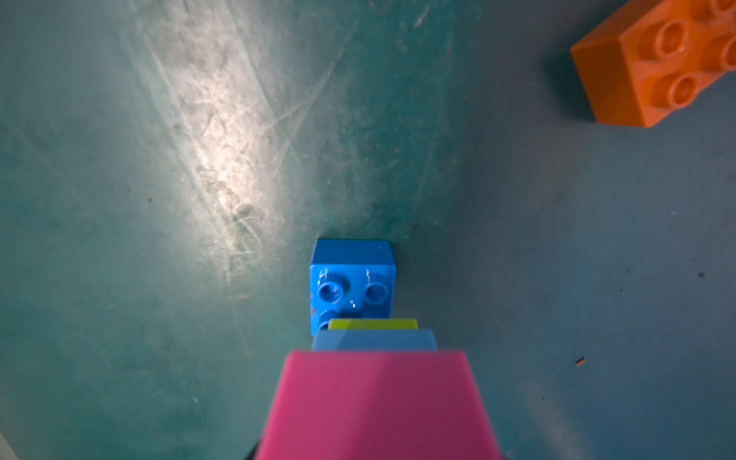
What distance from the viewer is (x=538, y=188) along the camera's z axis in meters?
0.11

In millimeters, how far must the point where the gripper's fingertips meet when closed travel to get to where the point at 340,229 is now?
54

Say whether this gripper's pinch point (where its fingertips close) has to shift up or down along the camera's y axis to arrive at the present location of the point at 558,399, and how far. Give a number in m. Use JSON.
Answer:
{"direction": "down", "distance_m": 0.051}

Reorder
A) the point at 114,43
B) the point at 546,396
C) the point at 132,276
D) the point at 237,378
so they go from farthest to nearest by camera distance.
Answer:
the point at 546,396 → the point at 237,378 → the point at 132,276 → the point at 114,43

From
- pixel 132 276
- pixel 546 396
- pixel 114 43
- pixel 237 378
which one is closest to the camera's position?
pixel 114 43

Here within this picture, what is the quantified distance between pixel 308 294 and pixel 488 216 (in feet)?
0.29

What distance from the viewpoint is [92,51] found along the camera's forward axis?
0.270 feet

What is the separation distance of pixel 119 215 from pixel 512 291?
0.575ft

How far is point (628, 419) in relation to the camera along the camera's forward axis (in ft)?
0.57

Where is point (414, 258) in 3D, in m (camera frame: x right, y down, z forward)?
(0.022, 0.014, 0.117)

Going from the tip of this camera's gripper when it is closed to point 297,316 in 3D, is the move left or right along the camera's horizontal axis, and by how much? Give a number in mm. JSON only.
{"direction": "left", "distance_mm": 38}

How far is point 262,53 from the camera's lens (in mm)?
86

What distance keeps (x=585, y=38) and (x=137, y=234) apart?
182 mm

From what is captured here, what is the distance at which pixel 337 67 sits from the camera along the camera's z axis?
89mm

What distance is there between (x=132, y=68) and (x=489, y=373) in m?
0.20

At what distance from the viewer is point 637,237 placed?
12.4 centimetres

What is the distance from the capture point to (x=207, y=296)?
4.54 inches

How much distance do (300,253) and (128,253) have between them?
0.07m

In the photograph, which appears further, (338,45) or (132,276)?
(132,276)

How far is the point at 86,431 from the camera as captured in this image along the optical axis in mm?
137

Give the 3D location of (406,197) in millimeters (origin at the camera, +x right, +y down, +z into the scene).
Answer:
(17, -10, 107)

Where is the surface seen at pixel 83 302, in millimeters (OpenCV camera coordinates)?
(-122, 32, 112)

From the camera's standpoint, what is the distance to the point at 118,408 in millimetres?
133

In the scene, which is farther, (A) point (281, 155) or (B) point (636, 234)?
(B) point (636, 234)

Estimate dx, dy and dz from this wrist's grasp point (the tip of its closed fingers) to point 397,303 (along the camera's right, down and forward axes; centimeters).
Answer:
(1.0, -1.6, 3.1)

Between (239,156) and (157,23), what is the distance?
43mm

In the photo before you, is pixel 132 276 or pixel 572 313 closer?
pixel 132 276
